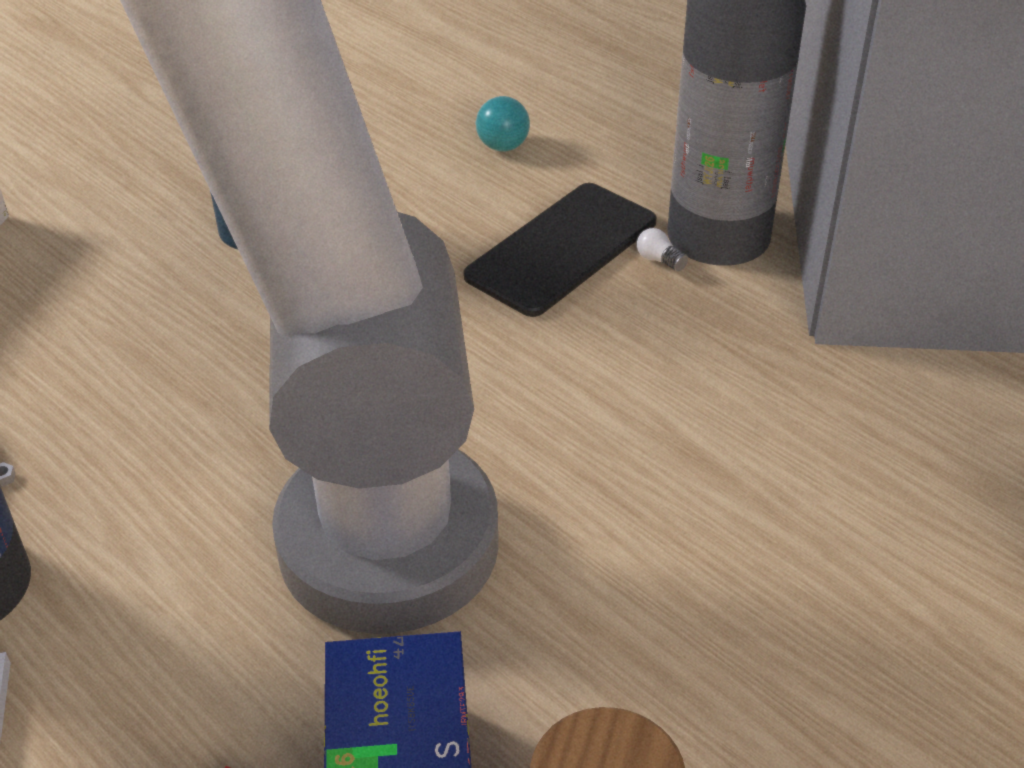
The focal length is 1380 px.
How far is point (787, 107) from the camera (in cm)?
91.9
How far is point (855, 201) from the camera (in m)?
0.847
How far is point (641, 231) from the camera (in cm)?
100.9
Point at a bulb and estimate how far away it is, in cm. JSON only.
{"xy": [660, 249], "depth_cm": 97.7}
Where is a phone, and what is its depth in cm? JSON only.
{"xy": [559, 249], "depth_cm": 99.2}
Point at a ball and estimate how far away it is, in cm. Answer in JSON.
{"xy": [502, 123], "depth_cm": 106.5}
